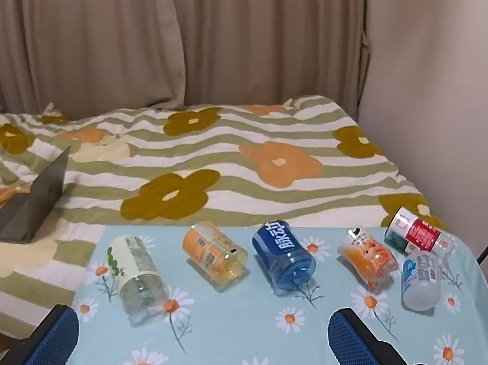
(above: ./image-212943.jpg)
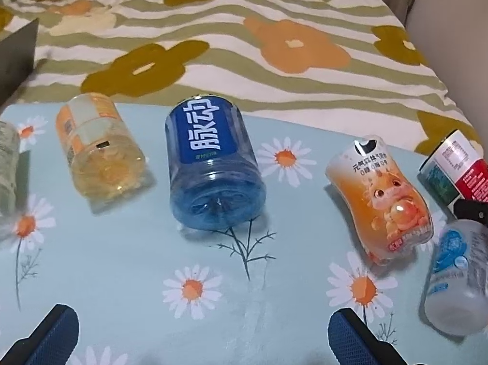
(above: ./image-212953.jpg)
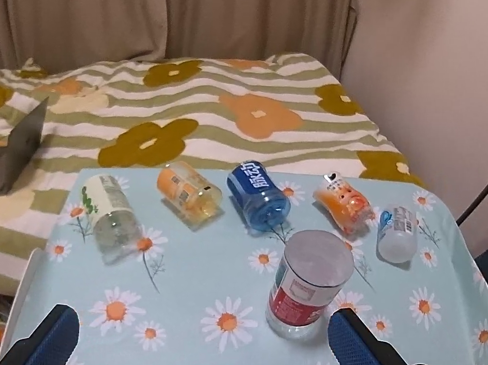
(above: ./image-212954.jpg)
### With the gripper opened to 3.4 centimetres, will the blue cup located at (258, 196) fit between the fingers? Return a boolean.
False

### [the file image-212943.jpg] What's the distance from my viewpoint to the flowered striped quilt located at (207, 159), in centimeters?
97.9 centimetres

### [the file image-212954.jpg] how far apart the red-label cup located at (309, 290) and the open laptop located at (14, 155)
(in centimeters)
81.8 centimetres

